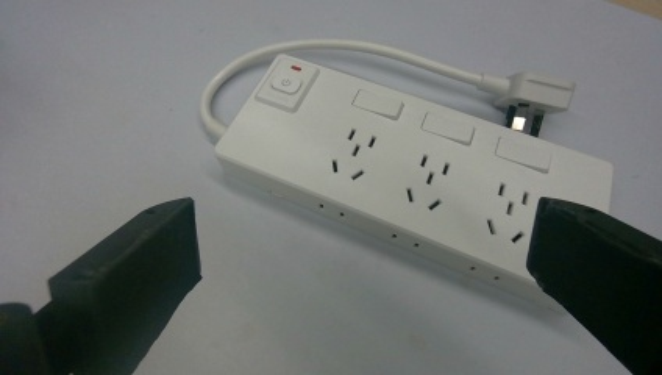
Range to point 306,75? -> From the lens, point 306,75 is about 8.5 in away.
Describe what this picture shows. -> A white power strip with its cord and plug lies on a pale surface, with two dark gripper fingers at the edges of the view.
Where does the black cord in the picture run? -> The cord is white, not black.
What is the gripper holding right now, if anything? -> The gripper is open and isn't holding anything.
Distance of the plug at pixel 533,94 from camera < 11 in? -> Yes
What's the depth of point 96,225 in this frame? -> The photo places point 96,225 at a depth of 8.0 in.
